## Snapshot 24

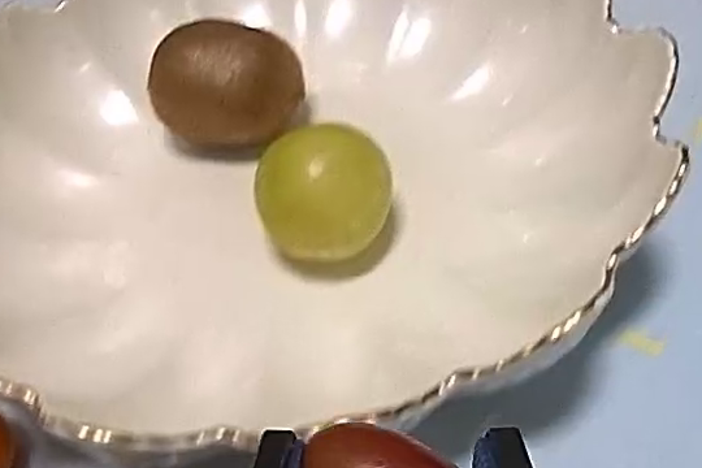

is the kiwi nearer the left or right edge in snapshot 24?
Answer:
Left
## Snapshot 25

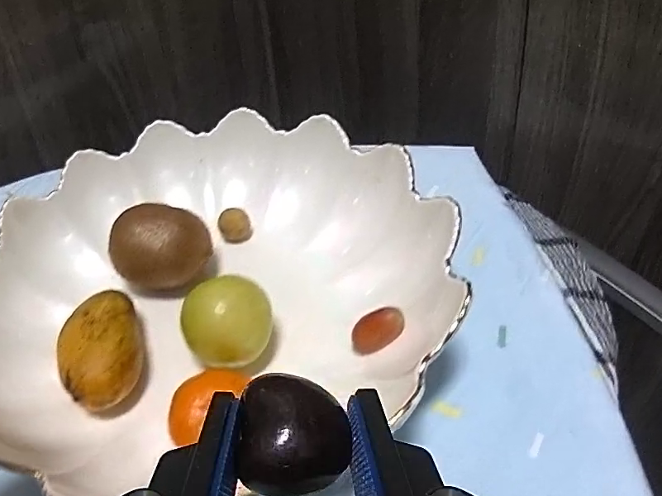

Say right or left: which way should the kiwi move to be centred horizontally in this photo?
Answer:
Right
